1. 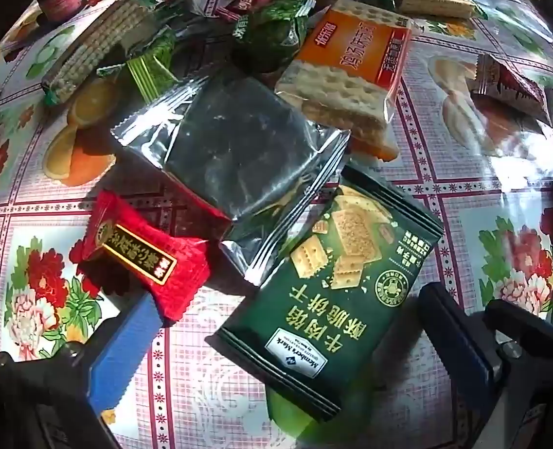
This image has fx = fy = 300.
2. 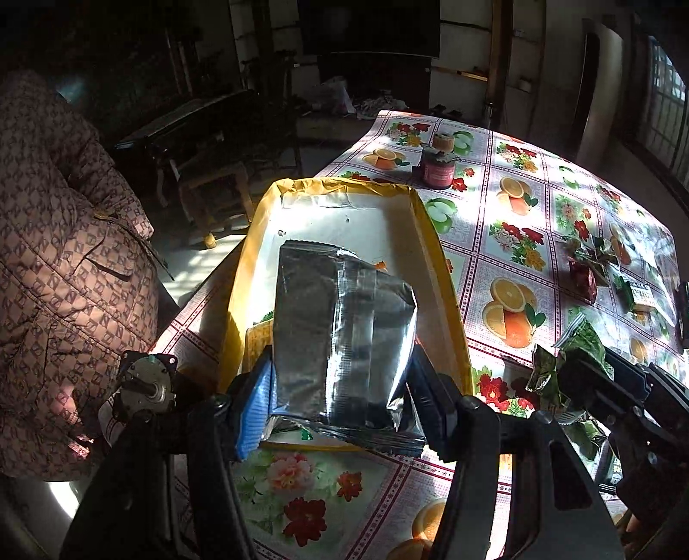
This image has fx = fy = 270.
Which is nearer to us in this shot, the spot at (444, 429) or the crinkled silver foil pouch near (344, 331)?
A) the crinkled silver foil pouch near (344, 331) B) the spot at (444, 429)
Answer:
B) the spot at (444, 429)
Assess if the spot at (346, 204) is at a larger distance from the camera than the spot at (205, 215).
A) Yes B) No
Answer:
B) No
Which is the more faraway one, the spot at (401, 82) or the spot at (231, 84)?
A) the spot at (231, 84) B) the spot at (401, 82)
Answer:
A) the spot at (231, 84)
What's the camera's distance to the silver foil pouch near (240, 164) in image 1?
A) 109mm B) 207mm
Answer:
A) 109mm
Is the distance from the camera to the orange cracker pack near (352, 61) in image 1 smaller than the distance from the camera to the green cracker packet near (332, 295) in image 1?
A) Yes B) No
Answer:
B) No
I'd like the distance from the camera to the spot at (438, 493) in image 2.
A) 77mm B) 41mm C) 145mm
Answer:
C) 145mm
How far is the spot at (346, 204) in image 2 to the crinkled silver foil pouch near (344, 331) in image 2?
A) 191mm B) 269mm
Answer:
B) 269mm
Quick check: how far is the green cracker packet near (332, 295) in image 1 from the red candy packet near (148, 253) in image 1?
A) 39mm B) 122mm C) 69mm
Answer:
C) 69mm
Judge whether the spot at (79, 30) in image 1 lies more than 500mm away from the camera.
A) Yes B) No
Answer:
B) No
